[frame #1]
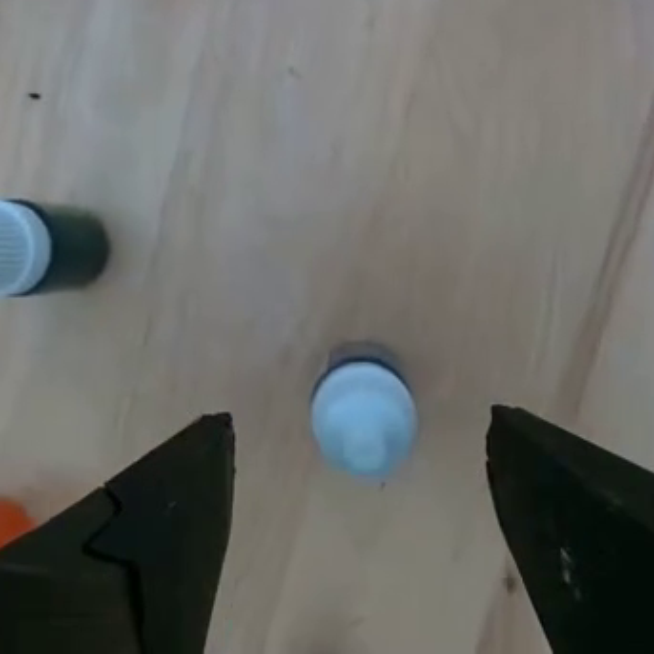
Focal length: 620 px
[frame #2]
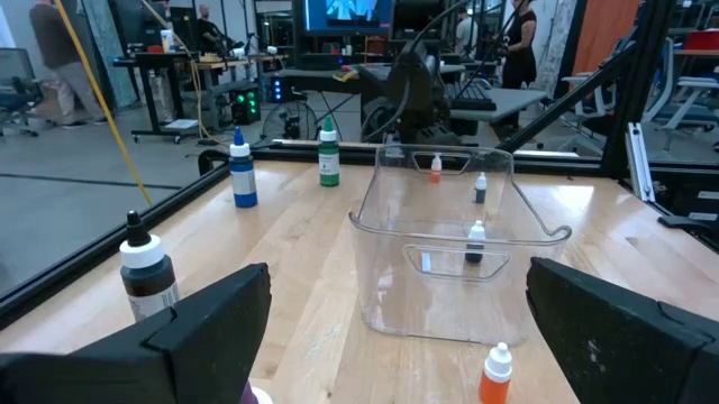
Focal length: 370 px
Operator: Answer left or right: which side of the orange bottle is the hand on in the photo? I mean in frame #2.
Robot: Left
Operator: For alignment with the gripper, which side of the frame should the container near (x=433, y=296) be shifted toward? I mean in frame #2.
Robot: Left
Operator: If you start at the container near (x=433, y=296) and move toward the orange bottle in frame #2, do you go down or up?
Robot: Down
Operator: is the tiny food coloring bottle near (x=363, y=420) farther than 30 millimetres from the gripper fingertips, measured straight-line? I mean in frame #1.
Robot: No
